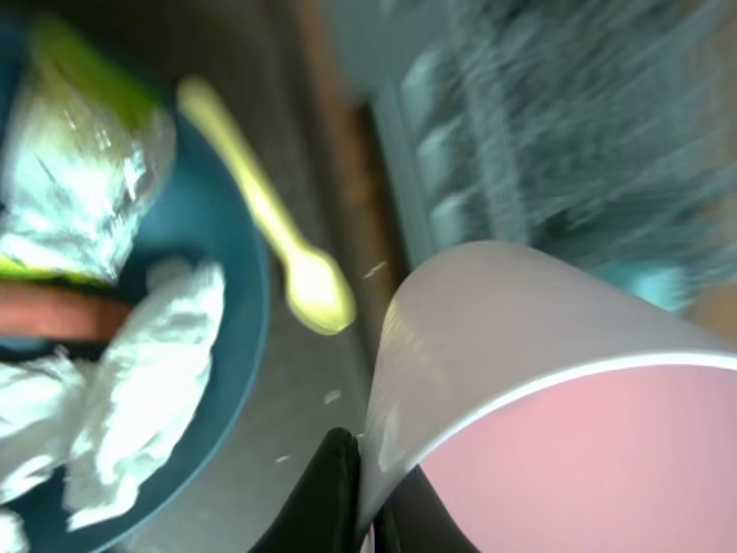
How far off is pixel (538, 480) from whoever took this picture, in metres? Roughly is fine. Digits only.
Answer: 0.12
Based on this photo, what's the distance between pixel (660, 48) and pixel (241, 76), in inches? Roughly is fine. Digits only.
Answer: 21
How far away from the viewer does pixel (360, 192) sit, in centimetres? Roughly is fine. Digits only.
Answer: 33
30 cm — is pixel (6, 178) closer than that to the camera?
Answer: yes
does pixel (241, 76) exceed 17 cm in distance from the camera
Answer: yes
